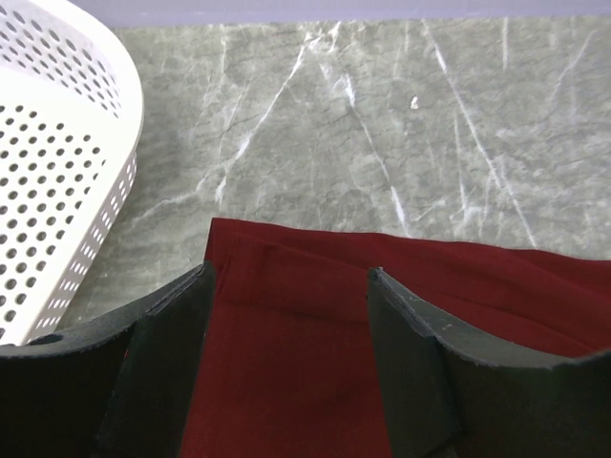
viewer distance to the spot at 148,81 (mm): 300
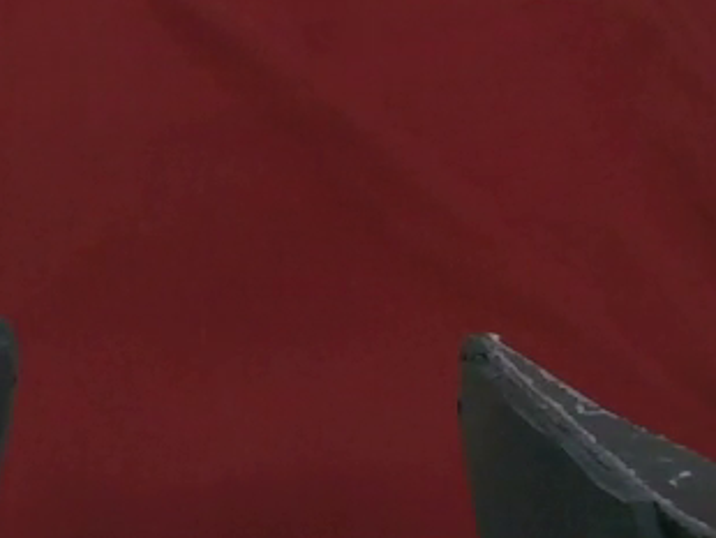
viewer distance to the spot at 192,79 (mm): 411
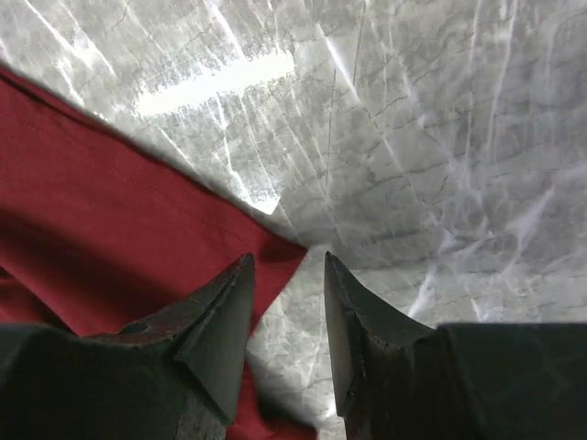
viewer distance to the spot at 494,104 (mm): 107
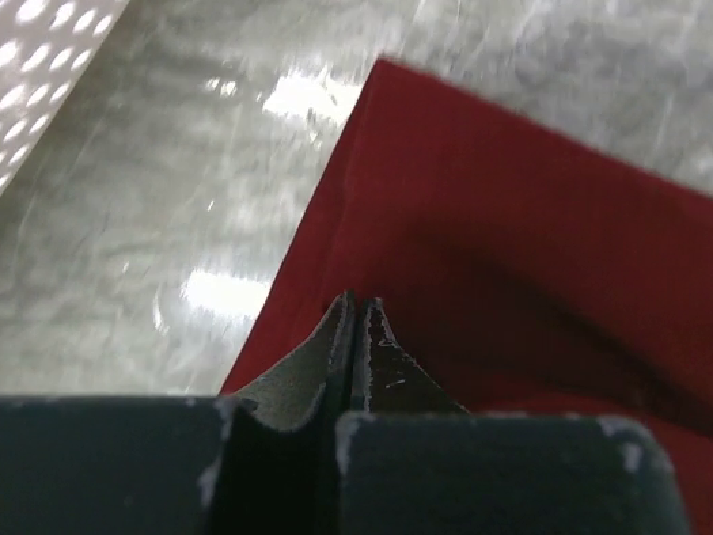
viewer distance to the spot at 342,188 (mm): 162
